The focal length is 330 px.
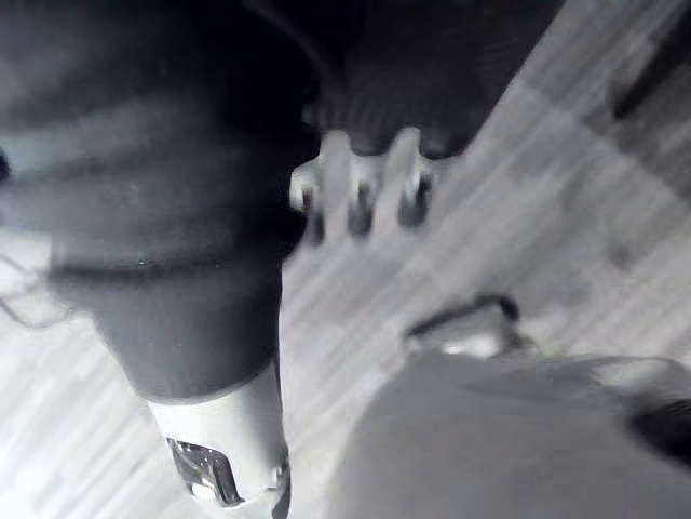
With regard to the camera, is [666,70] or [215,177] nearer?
[215,177]

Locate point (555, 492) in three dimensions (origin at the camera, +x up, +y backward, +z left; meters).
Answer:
(-0.092, -0.134, -0.091)

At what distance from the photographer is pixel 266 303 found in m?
0.071

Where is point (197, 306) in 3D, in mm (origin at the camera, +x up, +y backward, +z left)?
(-7, -62, 27)

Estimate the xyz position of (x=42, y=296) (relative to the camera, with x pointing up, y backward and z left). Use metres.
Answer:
(-0.072, -0.904, 0.823)

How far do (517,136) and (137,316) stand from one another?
0.636 meters

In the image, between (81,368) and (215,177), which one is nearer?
(215,177)

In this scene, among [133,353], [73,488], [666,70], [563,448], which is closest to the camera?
[133,353]

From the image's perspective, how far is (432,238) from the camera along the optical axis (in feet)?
1.902

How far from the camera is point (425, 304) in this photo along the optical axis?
22.68 inches

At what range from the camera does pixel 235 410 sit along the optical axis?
0.075 metres

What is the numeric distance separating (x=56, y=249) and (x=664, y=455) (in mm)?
210

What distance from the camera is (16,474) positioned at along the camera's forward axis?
0.899 m

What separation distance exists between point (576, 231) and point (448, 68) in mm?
567

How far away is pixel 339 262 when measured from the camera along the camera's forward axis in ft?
2.031

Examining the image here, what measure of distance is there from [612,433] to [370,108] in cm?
17.4

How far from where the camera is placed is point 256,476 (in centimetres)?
8.7

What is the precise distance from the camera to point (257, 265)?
63 millimetres

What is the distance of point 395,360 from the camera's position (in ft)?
1.911

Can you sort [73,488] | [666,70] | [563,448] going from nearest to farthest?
[563,448] → [666,70] → [73,488]

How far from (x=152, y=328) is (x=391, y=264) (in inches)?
21.61

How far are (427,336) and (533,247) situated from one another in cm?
22.9
